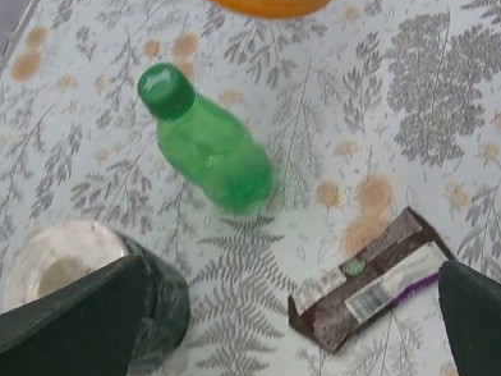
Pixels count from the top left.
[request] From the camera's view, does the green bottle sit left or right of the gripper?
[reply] left
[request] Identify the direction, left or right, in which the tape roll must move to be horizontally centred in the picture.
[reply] right
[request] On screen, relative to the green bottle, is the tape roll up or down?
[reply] down
